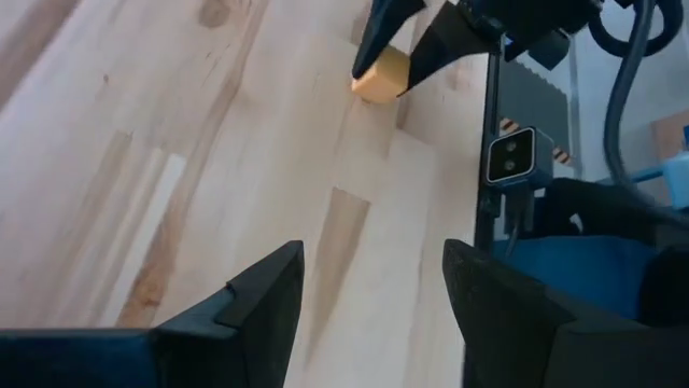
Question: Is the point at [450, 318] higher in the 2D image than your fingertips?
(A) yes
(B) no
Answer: B

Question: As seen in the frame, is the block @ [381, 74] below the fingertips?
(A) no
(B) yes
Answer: A

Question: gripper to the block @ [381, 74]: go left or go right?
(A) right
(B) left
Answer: A

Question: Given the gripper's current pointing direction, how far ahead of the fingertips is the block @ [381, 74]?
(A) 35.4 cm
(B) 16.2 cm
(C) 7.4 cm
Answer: B

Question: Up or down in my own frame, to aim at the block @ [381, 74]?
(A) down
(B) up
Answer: B

